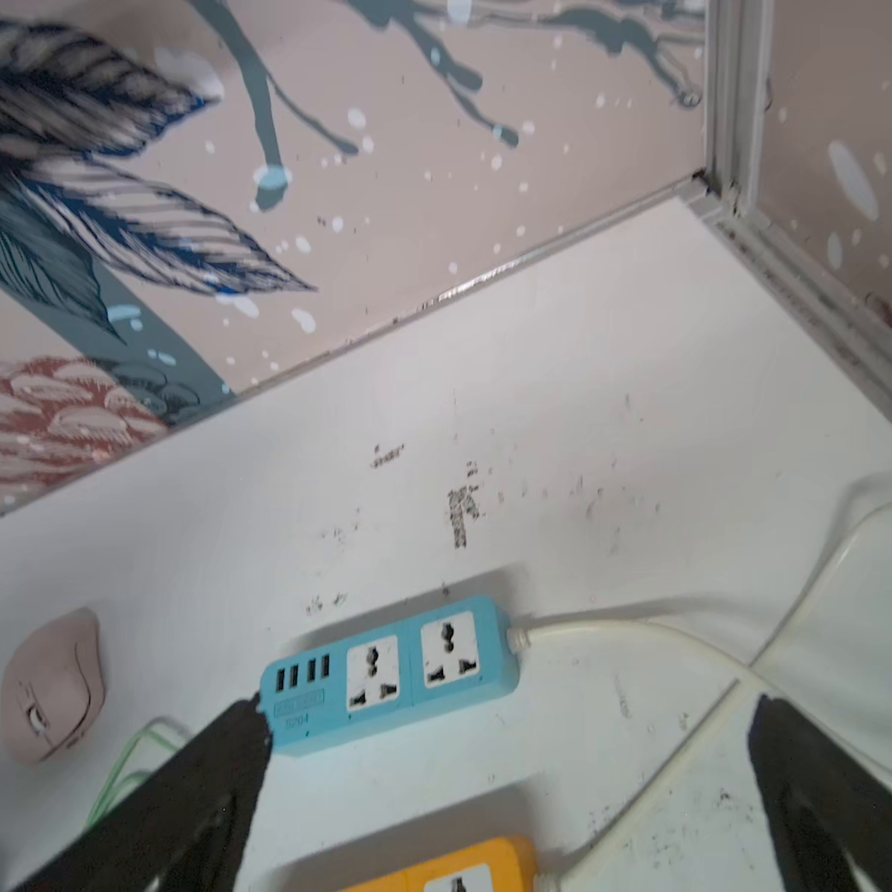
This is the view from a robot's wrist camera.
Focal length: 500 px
Find the left/right offset of the mouse seen at 50,695 relative to the tips of the gripper.
(a) right by 33.4 cm (b) left by 33.4 cm
(b)
What is the projected distance from the fingertips to the mouse seen at 50,695 along the approach direction?
(a) 18.1 cm (b) 12.7 cm (c) 25.6 cm (d) 9.0 cm
(a)
